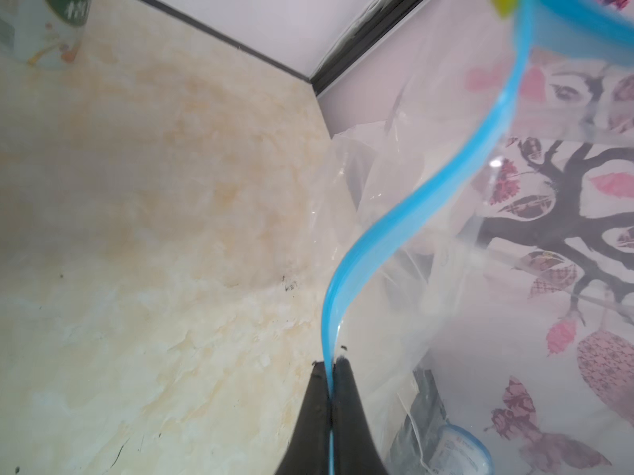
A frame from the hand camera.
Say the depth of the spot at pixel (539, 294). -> 18.6 inches.
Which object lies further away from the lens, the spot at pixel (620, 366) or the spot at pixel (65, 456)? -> The spot at pixel (620, 366).
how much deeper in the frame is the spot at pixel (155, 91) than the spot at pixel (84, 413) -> 4.7 inches.
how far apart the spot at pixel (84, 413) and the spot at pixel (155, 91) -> 12.6 inches.
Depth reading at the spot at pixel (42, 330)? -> 8.3 inches.
